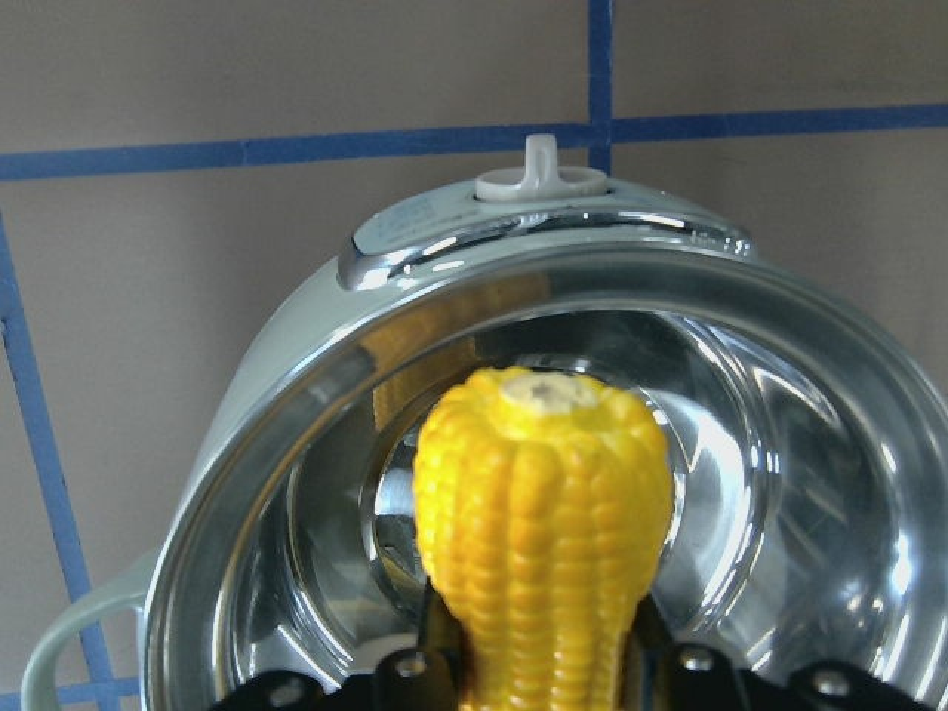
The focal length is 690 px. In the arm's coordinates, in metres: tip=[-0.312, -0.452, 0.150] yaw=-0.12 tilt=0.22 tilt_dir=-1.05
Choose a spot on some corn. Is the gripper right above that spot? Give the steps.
Corn: pixel (544, 482)
Where the gripper would land: (531, 603)
Error right in the picture ≈ -0.004 m
Error up in the picture ≈ 0.046 m
Picture right, in the arm's axes = (cos(yaw), sin(yaw)) = (cos(-0.12), sin(-0.12)) = (0.993, -0.120)
Picture up, in the arm's axes = (-sin(yaw), cos(yaw)) = (0.120, 0.993)
Move = error right × picture right + error up × picture up = -0.004 × (0.993, -0.120) + 0.046 × (0.120, 0.993) = (0.002, 0.046) m
Target = tip + move = (-0.312, -0.452) + (0.002, 0.046) = (-0.310, -0.406) m
Distance to move = √(0.002² + 0.046²) = 0.046 m
Lined up (within 0.02 m)? 0.046 ≥ 0.02, so no
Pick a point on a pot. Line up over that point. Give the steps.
Pot: pixel (856, 496)
Where the gripper would land: (531, 603)
Error right in the picture ≈ 0.119 m
Error up in the picture ≈ -0.007 m, after correcting for the viewing angle (in raw pixels, the point is above the landing spot)
Picture right, in the arm's axes = (cos(yaw), sin(yaw)) = (cos(-0.12), sin(-0.12)) = (0.993, -0.120)
Picture up, in the arm's axes = (-sin(yaw), cos(yaw)) = (0.120, 0.993)
Move = error right × picture right + error up × picture up = 0.119 × (0.993, -0.120) + (-0.007) × (0.120, 0.993) = (0.117, -0.021) m
Target = tip + move = (-0.312, -0.452) + (0.117, -0.021) = (-0.195, -0.473) m
Distance to move = √(0.117² + (-0.021)²) = 0.119 m
Lined up to begin with (within 0.02 m)? 0.119 ≥ 0.02, so no
